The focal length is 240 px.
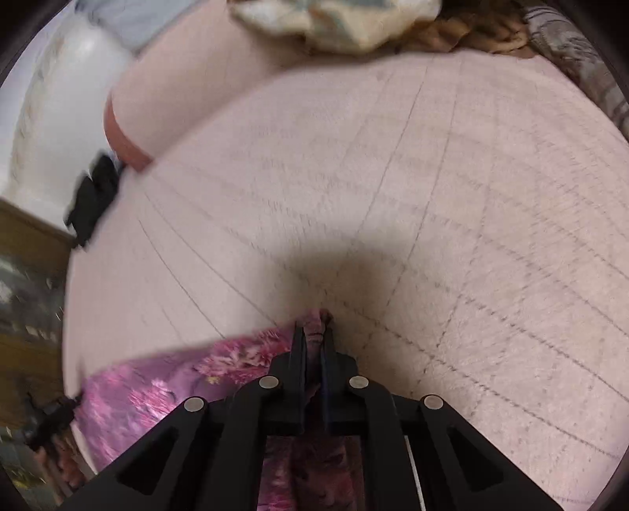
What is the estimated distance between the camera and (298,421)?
60 millimetres

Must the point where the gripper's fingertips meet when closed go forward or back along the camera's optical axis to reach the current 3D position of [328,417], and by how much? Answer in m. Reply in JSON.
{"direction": "back", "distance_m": 0.068}

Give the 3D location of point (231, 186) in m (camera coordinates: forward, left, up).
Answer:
(0.208, 0.074, 0.078)

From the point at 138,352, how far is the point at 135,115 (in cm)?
42.6

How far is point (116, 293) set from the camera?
269mm

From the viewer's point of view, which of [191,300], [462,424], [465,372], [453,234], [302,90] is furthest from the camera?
[302,90]

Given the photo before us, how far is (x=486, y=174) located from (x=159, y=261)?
0.300 metres

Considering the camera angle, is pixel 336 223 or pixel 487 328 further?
pixel 336 223

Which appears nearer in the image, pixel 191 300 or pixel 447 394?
pixel 447 394

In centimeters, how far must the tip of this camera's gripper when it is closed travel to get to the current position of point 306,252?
5.2

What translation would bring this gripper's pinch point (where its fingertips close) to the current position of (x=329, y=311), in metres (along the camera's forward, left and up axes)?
(0.003, -0.009, 0.014)

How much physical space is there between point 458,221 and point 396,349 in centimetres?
7.7

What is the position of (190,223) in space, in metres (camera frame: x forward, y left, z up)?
(0.220, 0.120, 0.048)

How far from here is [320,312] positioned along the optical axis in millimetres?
131

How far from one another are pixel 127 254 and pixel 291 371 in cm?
33.7

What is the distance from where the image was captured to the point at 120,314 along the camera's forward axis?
0.803 feet

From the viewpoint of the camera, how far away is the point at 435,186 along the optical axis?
124mm

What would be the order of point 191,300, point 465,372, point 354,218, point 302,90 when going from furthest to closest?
point 302,90
point 191,300
point 354,218
point 465,372

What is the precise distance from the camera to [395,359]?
4.28 inches

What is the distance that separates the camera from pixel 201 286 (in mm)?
183

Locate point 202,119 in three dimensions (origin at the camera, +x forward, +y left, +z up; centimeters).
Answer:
(34.0, 19.3, 27.0)

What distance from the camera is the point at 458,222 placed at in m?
0.113

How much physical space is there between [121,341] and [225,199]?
22.5 centimetres

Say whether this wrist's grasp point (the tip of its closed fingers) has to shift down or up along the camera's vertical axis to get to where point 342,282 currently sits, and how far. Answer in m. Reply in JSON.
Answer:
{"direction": "up", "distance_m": 0.030}

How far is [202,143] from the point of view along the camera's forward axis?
11.28 inches

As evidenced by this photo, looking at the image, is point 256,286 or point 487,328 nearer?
point 487,328

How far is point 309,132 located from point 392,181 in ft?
0.319
